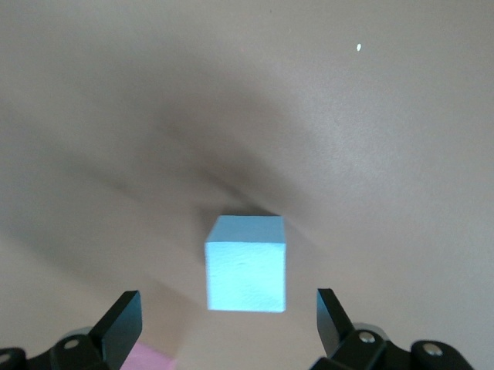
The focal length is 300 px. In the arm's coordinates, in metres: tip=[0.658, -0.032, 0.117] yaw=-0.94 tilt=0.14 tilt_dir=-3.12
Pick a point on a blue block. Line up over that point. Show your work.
Blue block: at (245, 246)
Where the gripper would land: (240, 246)
Offset right in the image ≈ 0.004 m
Offset up in the image ≈ 0.001 m
Image right, in the arm's axes = (cos(yaw), sin(yaw)) = (cos(-0.94), sin(-0.94)) = (0.590, -0.808)
Image up, in the arm's axes = (-sin(yaw), cos(yaw)) = (0.808, 0.590)
Move = offset right × image right + offset up × image up = 0.004 × (0.590, -0.808) + 0.001 × (0.808, 0.590) = (0.003, -0.003) m
Target = tip + move = (0.658, -0.032) + (0.003, -0.003) = (0.661, -0.035) m
Distance to move = √(0.003² + (-0.003)²) = 0.004 m
Already lined up (within 0.02 m)? 0.004 < 0.02, so yes
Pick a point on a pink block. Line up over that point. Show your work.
Pink block: at (143, 358)
Where the gripper would land: (240, 246)
Offset right in the image ≈ -0.109 m
Offset up in the image ≈ -0.149 m
Image right, in the arm's axes = (cos(yaw), sin(yaw)) = (cos(-0.94), sin(-0.94)) = (0.590, -0.808)
Image up, in the arm's axes = (-sin(yaw), cos(yaw)) = (0.808, 0.590)
Move = offset right × image right + offset up × image up = -0.109 × (0.590, -0.808) + (-0.149) × (0.808, 0.590) = (-0.185, 0.000) m
Target = tip + move = (0.658, -0.032) + (-0.185, 0.000) = (0.473, -0.032) m
Distance to move = √((-0.185)² + 0.000²) = 0.185 m
Already lined up (within 0.02 m)? 0.185 ≥ 0.02, so no
